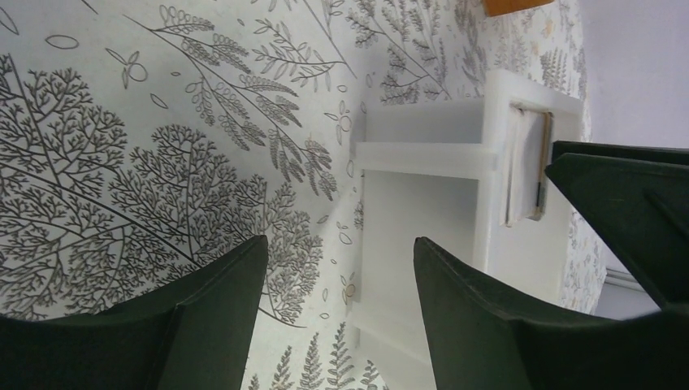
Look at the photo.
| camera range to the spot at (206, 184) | 0.137 m |
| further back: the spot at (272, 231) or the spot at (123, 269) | the spot at (272, 231) |
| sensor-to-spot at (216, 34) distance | 0.132 m |
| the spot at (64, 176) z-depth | 0.106 m |
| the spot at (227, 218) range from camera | 0.145 m |
